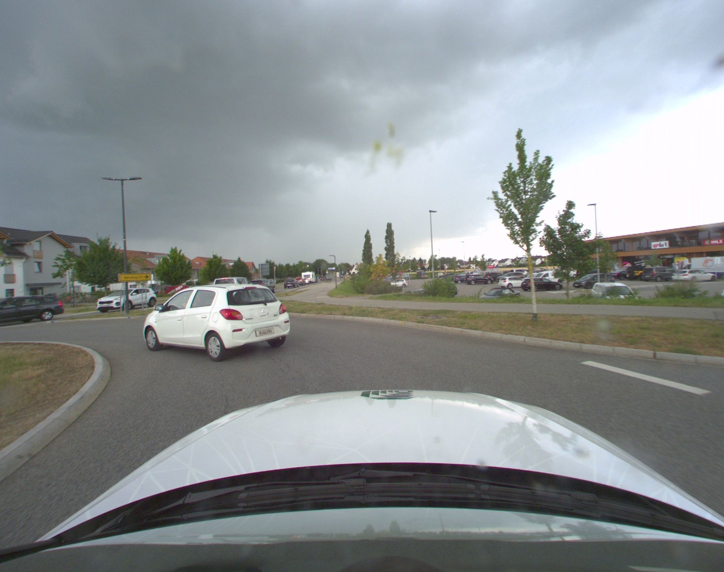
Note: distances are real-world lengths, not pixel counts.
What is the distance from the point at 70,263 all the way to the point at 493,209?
157 feet

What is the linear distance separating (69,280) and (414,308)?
143ft

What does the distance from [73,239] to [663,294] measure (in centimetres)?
7064

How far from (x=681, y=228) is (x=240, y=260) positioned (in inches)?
3419

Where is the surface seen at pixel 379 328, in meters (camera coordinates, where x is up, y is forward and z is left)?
(-1.22, 9.48, -0.55)

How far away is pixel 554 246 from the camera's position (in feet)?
51.7

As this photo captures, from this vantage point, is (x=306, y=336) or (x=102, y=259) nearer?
(x=306, y=336)

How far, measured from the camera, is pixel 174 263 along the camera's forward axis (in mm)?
44391

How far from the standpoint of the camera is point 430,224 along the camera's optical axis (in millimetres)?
29350

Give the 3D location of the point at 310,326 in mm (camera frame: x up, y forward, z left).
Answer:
(-1306, 10649, 1653)

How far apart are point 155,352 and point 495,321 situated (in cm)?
872

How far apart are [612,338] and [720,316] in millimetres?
4910

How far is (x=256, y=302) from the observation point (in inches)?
266

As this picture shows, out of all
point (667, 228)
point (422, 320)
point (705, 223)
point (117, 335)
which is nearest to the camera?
point (422, 320)

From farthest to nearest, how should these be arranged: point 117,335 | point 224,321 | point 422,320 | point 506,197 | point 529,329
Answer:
1. point 117,335
2. point 422,320
3. point 506,197
4. point 529,329
5. point 224,321

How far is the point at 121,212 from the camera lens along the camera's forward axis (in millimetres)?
20067

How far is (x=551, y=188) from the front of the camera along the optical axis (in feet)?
25.9

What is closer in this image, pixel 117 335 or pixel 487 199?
pixel 487 199

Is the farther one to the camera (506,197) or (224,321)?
(506,197)

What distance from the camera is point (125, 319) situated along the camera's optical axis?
59.0 ft

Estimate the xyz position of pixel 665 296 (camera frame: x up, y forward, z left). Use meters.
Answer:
(-0.43, 11.49, -11.74)

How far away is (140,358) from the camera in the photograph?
7219mm

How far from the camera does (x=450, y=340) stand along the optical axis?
24.0 feet
